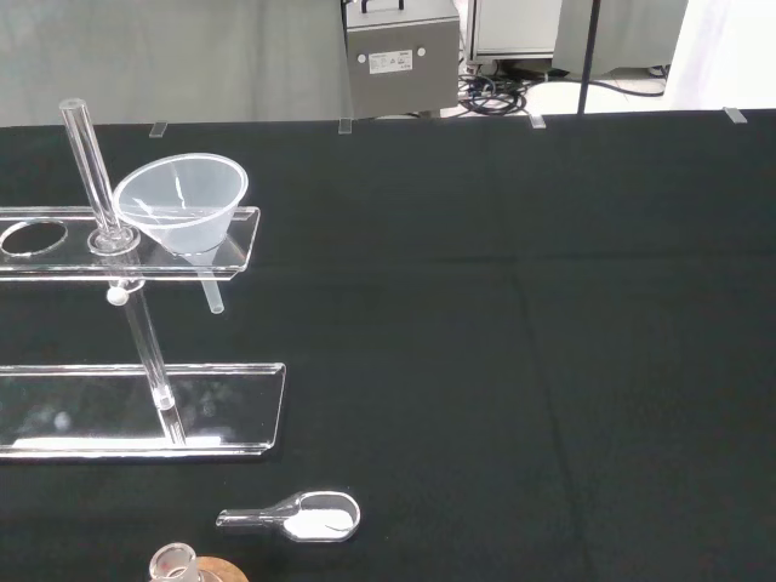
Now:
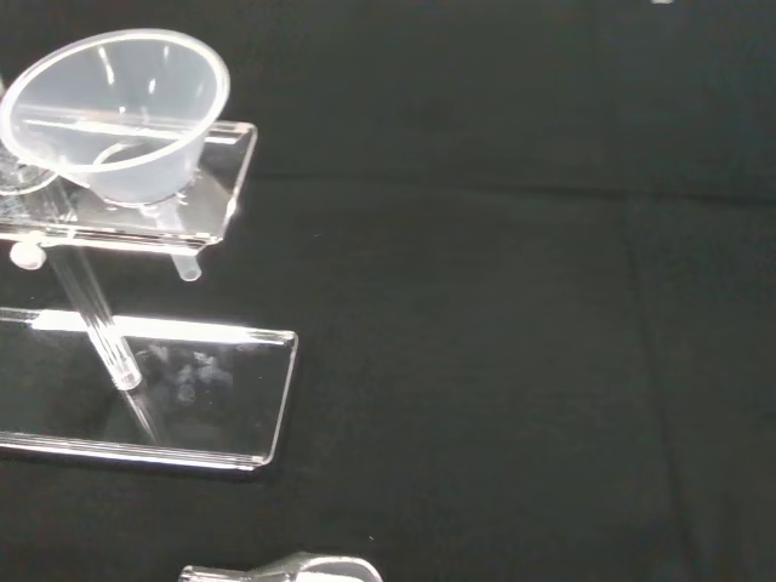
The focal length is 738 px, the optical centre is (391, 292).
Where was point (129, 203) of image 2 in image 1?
[184, 253]
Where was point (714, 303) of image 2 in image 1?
[581, 326]
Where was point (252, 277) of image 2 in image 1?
[249, 331]
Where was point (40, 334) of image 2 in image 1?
[96, 379]
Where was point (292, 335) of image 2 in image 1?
[282, 365]
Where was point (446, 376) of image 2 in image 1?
[395, 385]
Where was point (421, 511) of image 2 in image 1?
[382, 469]
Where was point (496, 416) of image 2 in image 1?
[431, 407]
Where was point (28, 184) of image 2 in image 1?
[121, 249]
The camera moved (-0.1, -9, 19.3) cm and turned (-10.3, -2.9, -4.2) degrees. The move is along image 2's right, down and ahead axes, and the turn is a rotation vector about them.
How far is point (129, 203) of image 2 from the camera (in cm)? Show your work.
In image 1: (184, 253)
Lens distortion: small
Corrected for the turn = (184, 253) rotated by (10.3, 2.9, 4.2) degrees = (227, 105)
Shift in x = 227 − 129 = 98 px
Pixels from centre = 227 − 391 = -164 px
Depth = (focal length × move right − pixels from centre × move ahead) / shift = (738 × (-0.1) − (-164) × 19.3) / 98 = (-73.8 − (-3165.2)) / 98 = 3091.4 / 98 = 31.5 cm
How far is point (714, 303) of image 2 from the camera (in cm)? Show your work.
In image 1: (581, 326)
Lens distortion: small
Corrected for the turn = (581, 326) rotated by (10.3, 2.9, 4.2) degrees = (625, 208)
Shift in y = 208 − 303 = -95 px
Pixels from centre = 208 − 292 = -84 px
Depth = (focal length × move down − pixels from centre × move ahead) / shift = (738 × (-9) − (-84) × 19.3) / (-95) = (-6642 − (-1621.2)) / (-95) = -5020.8 / (-95) = 52.9 cm
